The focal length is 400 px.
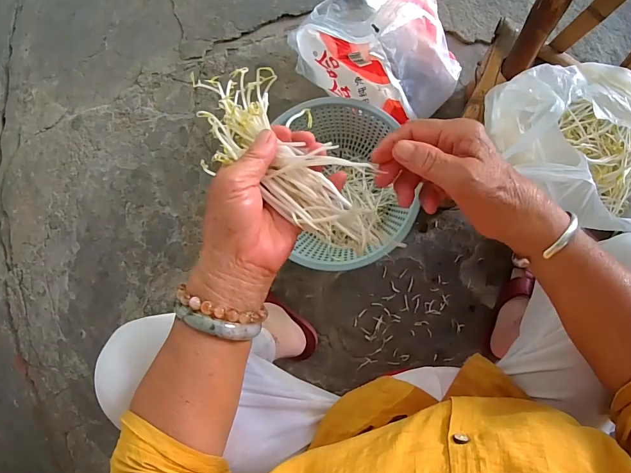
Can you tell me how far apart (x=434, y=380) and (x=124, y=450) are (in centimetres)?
30.3

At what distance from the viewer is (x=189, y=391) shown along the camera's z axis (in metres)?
0.27

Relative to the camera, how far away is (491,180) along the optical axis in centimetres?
24.1

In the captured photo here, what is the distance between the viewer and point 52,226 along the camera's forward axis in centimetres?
80.4

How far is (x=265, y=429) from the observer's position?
362 mm

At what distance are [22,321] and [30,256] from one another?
0.18 metres

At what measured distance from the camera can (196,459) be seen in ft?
0.87

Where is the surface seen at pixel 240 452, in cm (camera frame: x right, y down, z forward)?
(-7.5, 21.5, 34.8)

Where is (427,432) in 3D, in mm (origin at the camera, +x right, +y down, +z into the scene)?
(86, 145, 260)

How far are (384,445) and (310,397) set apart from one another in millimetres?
175

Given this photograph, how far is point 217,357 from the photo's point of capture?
275mm

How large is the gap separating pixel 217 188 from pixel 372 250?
15.97 inches

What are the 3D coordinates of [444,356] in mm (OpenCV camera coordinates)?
(245, 222, 692)

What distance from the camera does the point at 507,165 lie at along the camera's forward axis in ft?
0.85

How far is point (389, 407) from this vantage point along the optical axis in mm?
359

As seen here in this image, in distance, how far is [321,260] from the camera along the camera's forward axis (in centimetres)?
63.7

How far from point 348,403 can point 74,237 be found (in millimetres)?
750
